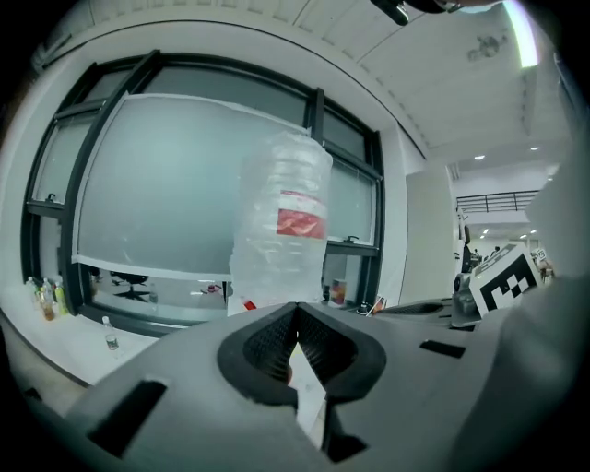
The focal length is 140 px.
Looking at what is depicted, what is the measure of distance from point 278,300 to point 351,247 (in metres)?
1.003

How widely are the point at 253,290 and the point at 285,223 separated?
0.165 metres

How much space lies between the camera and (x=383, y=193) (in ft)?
4.338

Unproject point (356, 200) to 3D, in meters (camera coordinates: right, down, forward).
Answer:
(0.587, -0.343, 1.258)

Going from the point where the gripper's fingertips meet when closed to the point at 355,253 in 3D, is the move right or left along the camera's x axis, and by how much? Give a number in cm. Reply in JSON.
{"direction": "right", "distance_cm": 52.6}

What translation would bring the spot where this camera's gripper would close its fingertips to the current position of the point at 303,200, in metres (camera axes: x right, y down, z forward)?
(0.011, -0.132, 0.191)

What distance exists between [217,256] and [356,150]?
174.6cm

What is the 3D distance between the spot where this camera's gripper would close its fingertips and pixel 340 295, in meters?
1.603

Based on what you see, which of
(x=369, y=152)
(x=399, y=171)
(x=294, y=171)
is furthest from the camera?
(x=369, y=152)

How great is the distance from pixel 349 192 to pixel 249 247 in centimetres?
119.3

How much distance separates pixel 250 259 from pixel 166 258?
2.362 feet

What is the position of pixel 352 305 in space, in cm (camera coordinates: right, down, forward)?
(63.8, 77.7, 139.5)

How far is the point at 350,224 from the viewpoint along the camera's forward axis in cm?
122.2

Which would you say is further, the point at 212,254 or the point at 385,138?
the point at 385,138

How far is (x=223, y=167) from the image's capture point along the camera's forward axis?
29.87 inches

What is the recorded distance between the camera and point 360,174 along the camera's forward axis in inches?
49.85

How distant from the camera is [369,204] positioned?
4.441 feet

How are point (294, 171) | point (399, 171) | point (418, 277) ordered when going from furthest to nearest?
point (399, 171) → point (418, 277) → point (294, 171)

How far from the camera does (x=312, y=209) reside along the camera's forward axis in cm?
31.4

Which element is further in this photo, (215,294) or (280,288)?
(215,294)

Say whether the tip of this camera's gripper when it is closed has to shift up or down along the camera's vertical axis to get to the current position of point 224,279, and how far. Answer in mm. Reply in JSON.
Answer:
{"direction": "down", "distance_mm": 210}

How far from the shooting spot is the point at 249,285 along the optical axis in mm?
294

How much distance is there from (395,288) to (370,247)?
46.5 centimetres

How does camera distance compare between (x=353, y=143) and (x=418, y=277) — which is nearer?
(x=418, y=277)

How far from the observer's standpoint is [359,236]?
4.183ft

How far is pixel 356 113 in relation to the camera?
1.215m

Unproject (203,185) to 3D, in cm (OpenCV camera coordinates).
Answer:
(-54.3, -29.8, 71.0)
